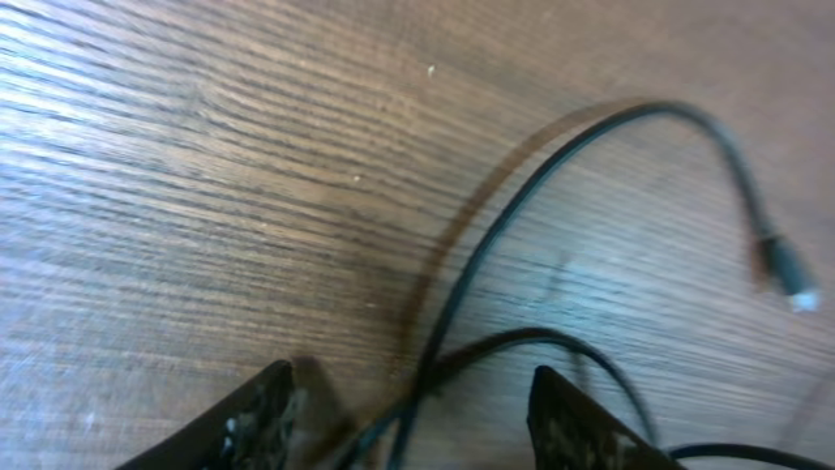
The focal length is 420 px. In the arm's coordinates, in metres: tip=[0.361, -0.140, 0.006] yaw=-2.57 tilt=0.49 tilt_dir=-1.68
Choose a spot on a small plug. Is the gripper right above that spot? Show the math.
Small plug: at (784, 263)
Spot straight below the gripper: (393, 358)
Offset right in the image ≈ 0.150 m
Offset up in the image ≈ 0.020 m
Image right, in the arm's axes = (cos(yaw), sin(yaw)) = (cos(-2.57), sin(-2.57)) = (-0.841, -0.541)
Image up, in the arm's axes = (-sin(yaw), cos(yaw)) = (0.541, -0.841)
Move = offset right × image right + offset up × image up = 0.150 × (-0.841, -0.541) + 0.020 × (0.541, -0.841) = (-0.115, -0.098) m
New position = tip + move = (0.361, -0.140) + (-0.115, -0.098) = (0.246, -0.238) m
Length of the move = √((-0.115)² + (-0.098)²) = 0.151 m
Lined up (within 0.02 m)? 0.151 ≥ 0.02, so no
